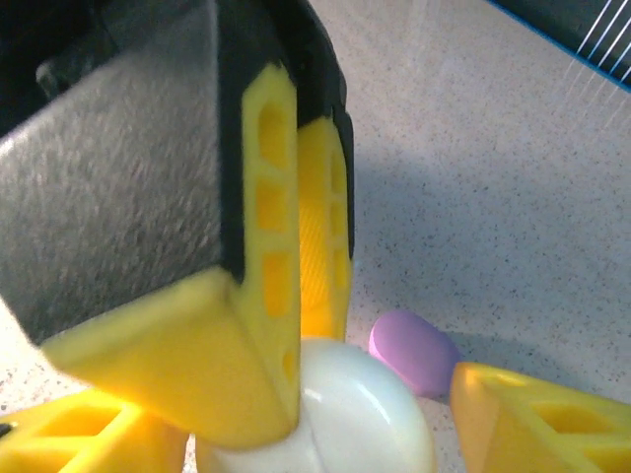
What's the spatial distance between point (315, 217) and point (385, 109) (cm)? No need to be exact. Reply in plain English. Answer: The distance separating point (315, 217) and point (385, 109) is roughly 37 cm.
Say whether point (315, 217) sits closer to the lens than point (385, 109) does. Answer: yes
In terms of depth, which comes first from the camera: point (437, 51) or point (305, 165)? Reply in plain English. Answer: For point (437, 51) versus point (305, 165), closer to the camera is point (305, 165).
please estimate depth for point (510, 284)
Use cm. No need to be exact. Reply in plain English. Answer: Point (510, 284) sits 30 cm from the camera.
Determine the distance from point (352, 68) to point (273, 437). Use cm. No need to be exact. Reply in plain English. Answer: The straight-line distance between point (352, 68) and point (273, 437) is 48 cm.
what is distance of point (352, 68) to the camera
Use cm. No need to be exact. Reply in plain English. Answer: Along the camera's viewing axis, point (352, 68) is 47 cm out.
What's the distance between point (305, 165) and point (437, 51) (cm)? No need to be exact. Reply in plain English. Answer: The Euclidean distance from point (305, 165) to point (437, 51) measures 50 cm.
Report the depth value at point (273, 437). Use cm. No need to be exact. Reply in plain English. Answer: The z-distance from the camera to point (273, 437) is 7 cm.
